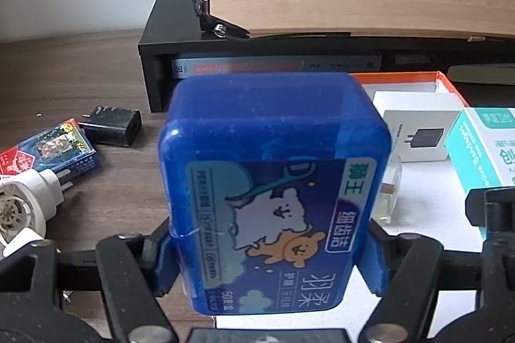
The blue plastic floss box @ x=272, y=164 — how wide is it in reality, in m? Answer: 0.054 m
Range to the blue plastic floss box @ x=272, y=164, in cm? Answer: 9.3 cm
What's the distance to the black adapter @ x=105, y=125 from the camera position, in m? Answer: 0.341 m
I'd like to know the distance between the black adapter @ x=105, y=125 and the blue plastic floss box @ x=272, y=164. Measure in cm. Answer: 28.9 cm
